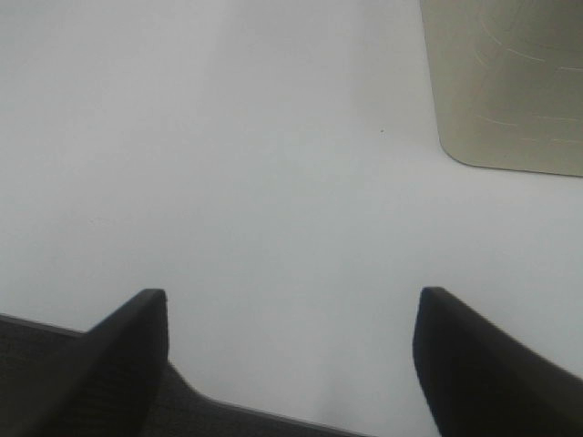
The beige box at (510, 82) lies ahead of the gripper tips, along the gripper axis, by 22.0 cm.
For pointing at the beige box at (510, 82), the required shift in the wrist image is up.
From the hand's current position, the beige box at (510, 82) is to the right.
